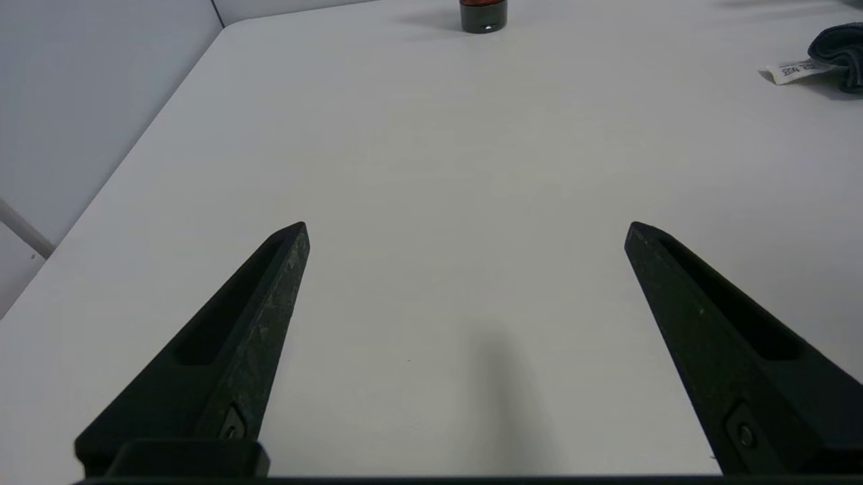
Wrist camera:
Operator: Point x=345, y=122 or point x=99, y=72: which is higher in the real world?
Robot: Point x=99, y=72
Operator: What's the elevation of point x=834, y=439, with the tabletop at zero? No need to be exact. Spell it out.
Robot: Four inches
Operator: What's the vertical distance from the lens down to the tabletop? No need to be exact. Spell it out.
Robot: Seven inches
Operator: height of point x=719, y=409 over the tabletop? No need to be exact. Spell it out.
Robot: Three inches
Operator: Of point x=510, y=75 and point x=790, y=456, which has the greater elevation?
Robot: Point x=790, y=456
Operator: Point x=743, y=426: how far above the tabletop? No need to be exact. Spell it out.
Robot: Four inches
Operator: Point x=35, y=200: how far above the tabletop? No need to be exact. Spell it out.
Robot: One inch
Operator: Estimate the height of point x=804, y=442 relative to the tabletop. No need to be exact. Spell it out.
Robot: Four inches
